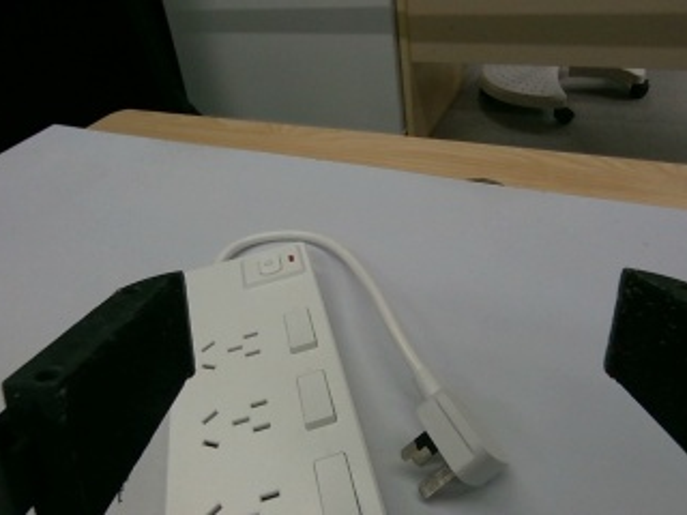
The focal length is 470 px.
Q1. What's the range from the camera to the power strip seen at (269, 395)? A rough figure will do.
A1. ~22 cm

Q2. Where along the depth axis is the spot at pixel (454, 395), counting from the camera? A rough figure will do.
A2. ~20 cm

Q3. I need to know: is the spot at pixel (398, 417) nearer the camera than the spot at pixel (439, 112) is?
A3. yes

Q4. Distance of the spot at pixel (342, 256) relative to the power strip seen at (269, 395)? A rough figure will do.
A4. ~12 cm

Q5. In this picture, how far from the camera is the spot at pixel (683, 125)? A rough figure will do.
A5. ~153 cm

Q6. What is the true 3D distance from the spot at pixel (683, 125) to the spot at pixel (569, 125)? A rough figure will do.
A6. ~36 cm

